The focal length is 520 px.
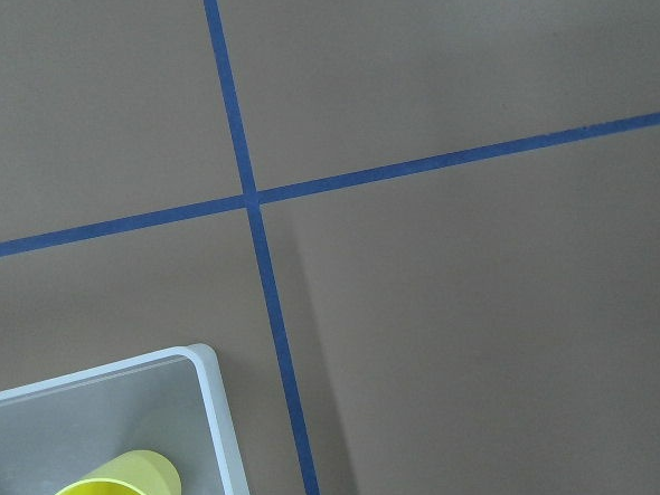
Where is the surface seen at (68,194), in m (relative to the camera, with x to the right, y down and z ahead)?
(-0.192, -0.039, 0.380)

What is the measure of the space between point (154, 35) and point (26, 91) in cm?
10.3

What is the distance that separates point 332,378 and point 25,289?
23.4cm

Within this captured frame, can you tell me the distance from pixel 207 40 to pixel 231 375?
0.252m

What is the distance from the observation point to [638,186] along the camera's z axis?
0.413 meters

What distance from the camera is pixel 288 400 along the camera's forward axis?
0.384 meters

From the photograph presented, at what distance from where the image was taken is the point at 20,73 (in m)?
0.381

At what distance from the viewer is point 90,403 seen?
0.371 meters

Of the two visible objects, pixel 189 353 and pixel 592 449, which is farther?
pixel 592 449

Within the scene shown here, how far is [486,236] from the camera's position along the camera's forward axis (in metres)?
0.402

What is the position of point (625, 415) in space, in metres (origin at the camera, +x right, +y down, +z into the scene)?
(0.229, 0.130, 0.402)

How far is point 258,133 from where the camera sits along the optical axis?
1.289ft

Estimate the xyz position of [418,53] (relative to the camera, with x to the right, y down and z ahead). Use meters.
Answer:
(0.068, -0.150, 0.406)

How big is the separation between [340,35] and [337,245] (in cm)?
16.1

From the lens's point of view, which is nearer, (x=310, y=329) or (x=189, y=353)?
(x=189, y=353)

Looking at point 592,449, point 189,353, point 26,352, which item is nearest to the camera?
point 189,353

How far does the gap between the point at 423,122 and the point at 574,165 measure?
0.124 metres

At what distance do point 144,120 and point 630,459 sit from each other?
45.2cm

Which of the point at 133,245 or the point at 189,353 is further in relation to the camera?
the point at 133,245

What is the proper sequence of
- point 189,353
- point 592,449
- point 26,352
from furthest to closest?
point 592,449
point 26,352
point 189,353

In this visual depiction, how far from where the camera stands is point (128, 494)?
1.191ft

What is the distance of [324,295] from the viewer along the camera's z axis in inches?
15.36

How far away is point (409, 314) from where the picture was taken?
1.293 ft
